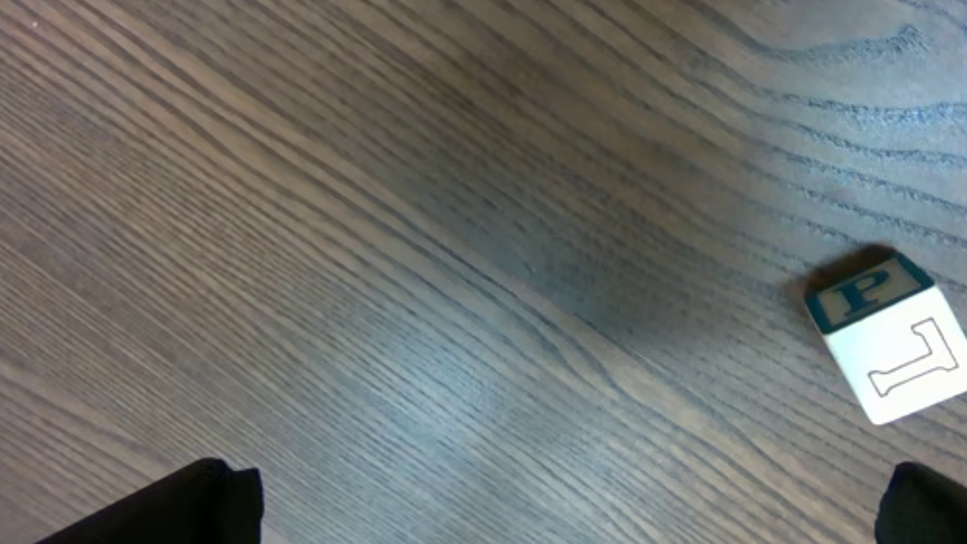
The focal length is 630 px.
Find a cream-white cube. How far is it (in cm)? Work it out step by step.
Location: (883, 315)
Endpoints: (860, 272), (929, 404)
Span in the image = √((929 - 860)² + (404 - 272)²) = 149 px
Physical span ≈ 3.9 cm
Distance from the camera = focal length · physical span / span in the image = 630 · 3.9 / 149 = 16.5 cm
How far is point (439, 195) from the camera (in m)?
0.202
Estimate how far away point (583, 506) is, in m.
0.230
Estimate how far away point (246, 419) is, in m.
0.248
